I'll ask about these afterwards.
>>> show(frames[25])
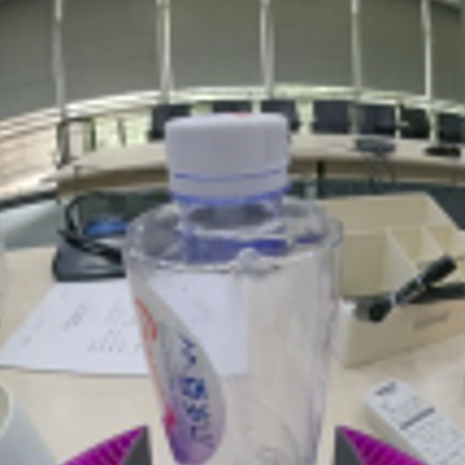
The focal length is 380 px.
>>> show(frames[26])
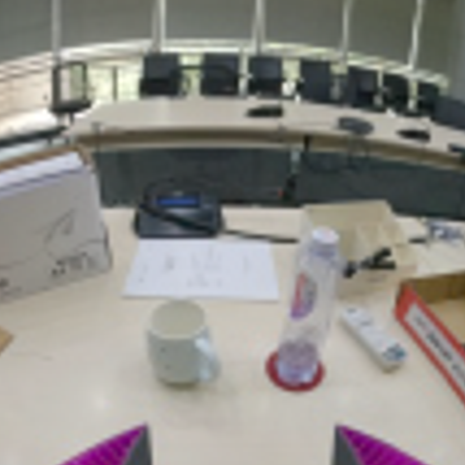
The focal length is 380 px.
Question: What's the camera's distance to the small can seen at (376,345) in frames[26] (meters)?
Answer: 0.6 m

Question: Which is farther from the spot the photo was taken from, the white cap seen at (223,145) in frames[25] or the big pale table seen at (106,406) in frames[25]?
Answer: the big pale table

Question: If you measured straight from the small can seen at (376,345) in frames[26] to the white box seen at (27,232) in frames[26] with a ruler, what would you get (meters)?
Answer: 0.6 m

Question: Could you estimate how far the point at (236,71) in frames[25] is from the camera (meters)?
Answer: 5.0 m

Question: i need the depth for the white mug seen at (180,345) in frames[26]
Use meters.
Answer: 0.5 m

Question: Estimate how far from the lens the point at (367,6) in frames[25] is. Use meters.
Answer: 4.9 m

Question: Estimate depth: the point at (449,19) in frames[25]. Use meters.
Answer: 5.1 m

